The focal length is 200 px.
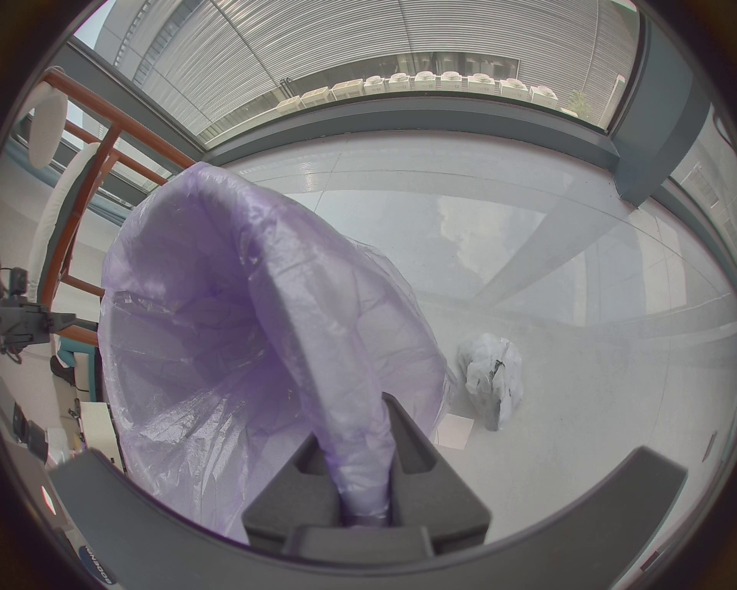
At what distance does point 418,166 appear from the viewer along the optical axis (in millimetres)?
329

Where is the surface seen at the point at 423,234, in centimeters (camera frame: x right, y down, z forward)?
(8.9, -9.6, 30.0)

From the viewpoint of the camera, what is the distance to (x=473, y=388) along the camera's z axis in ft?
0.601

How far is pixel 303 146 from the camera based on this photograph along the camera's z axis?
445mm

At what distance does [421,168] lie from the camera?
12.86 inches

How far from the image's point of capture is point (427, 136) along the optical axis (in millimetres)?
340

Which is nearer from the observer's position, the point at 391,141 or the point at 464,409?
the point at 464,409

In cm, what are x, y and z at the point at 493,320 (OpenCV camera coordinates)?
(17.4, 3.4, 24.5)

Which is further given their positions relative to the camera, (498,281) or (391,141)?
(391,141)

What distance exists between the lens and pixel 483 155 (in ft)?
0.974

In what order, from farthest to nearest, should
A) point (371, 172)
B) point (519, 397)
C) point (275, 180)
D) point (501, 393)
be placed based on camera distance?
point (275, 180), point (371, 172), point (519, 397), point (501, 393)

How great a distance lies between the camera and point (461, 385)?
0.240 metres

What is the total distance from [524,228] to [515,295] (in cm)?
11.3

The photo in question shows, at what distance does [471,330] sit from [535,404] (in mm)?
145

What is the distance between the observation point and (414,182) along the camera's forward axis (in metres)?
0.324

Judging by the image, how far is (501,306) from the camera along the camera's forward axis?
0.245 metres

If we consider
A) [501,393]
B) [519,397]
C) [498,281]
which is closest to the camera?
[501,393]

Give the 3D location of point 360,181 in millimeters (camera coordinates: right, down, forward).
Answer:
(-13, -222, 357)

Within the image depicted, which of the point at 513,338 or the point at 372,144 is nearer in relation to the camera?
the point at 513,338

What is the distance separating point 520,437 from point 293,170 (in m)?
0.684

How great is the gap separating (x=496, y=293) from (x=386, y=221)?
0.205 metres

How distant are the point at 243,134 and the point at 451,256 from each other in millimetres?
787

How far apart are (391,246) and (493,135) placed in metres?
0.330
